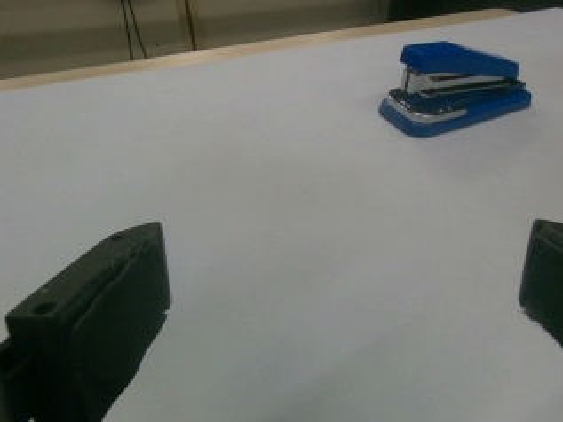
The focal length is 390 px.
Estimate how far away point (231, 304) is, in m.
0.181
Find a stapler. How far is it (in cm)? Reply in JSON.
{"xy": [460, 89], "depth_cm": 30.5}
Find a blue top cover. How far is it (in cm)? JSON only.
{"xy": [439, 57], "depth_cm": 27.6}
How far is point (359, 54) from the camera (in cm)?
42.5
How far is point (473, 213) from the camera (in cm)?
23.1
